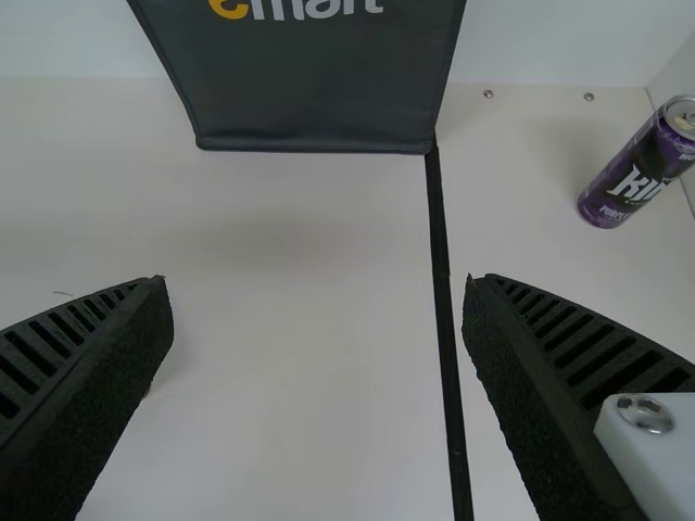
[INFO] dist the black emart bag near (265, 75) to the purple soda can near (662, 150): 38.8 cm
